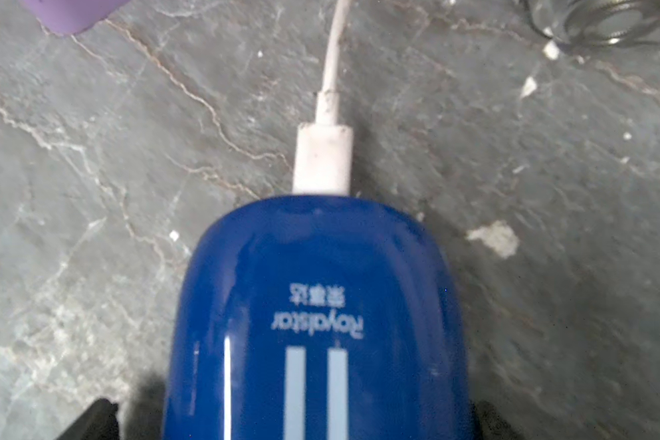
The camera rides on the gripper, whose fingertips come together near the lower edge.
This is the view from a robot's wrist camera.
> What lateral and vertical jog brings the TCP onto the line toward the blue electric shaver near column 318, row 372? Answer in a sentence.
The horizontal and vertical correction to target the blue electric shaver near column 318, row 372 is 0.3 cm right and 3.1 cm up.
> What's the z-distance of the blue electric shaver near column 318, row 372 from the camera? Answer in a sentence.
From where the picture was taken, the blue electric shaver near column 318, row 372 is about 6.8 cm away.
